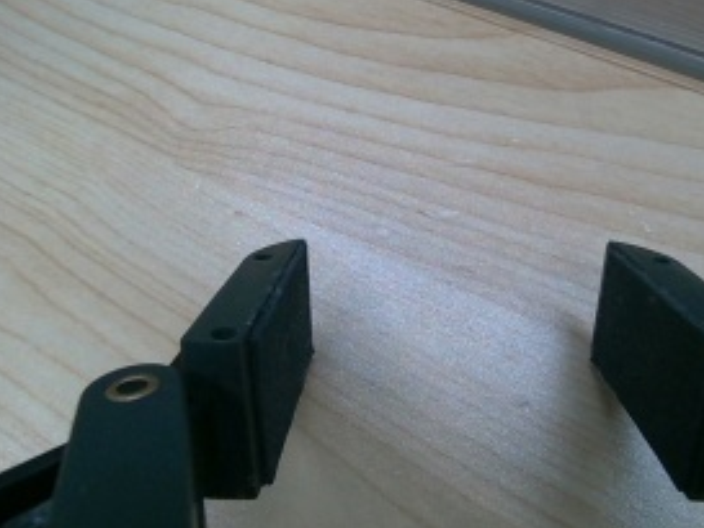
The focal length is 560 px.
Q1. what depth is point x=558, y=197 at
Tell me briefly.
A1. Depth: 12.3 cm.

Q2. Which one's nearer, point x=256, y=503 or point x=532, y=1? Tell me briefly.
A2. Point x=256, y=503 sits closer.

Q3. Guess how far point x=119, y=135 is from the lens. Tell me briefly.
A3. Roughly 14.2 cm from the viewpoint.

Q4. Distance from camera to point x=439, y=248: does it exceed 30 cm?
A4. No.

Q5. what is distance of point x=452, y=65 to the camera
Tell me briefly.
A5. Around 14.5 cm.

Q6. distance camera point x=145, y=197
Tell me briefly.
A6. 13.2 cm, roughly.

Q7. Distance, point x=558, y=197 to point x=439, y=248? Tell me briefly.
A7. It's about 3.0 cm.

